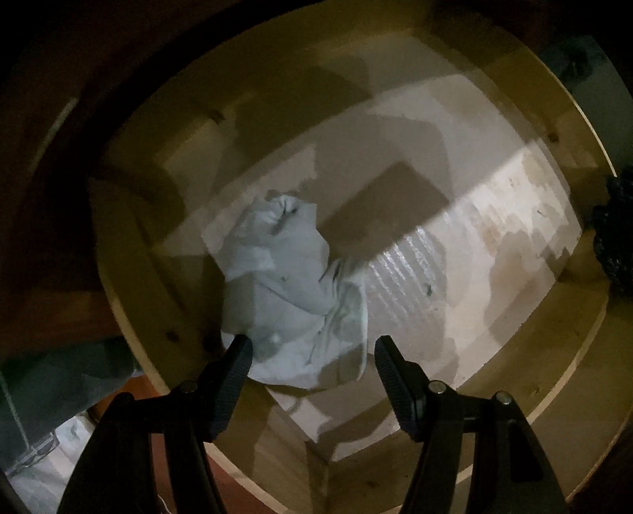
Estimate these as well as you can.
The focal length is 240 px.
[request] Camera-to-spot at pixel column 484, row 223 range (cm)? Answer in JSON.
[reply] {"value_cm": 13.7}
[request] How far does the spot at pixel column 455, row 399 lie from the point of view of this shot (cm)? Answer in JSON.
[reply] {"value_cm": 6.1}
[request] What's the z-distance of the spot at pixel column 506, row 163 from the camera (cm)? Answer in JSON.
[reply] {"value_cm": 13.4}
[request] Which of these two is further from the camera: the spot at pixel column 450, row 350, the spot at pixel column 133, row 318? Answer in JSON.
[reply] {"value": "spot at pixel column 450, row 350"}
